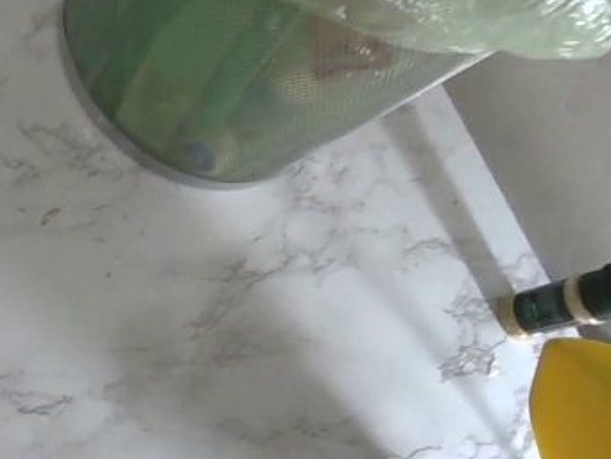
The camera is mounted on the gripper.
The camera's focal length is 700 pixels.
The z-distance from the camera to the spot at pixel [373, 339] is 20.7in.
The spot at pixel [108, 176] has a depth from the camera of 17.4in.
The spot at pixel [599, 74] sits 25.4in from the camera.
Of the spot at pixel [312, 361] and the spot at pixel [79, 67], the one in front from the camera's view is the spot at pixel [79, 67].
